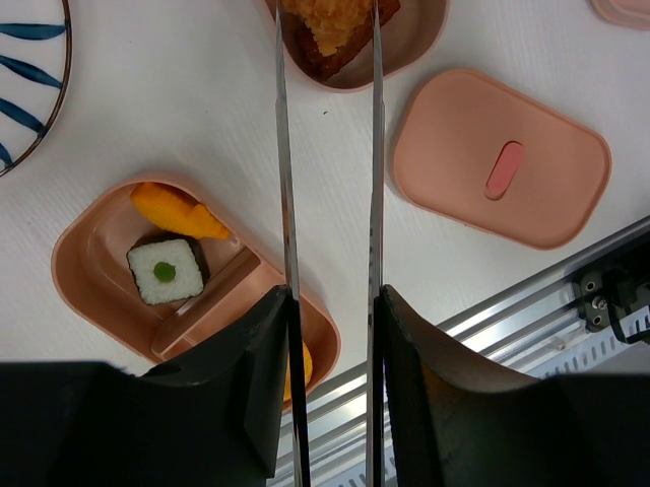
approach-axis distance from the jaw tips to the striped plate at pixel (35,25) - 5.7in
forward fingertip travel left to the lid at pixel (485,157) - 6.4in
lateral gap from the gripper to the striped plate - Left: 6.4in
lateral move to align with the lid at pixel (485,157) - Right: 4.5in
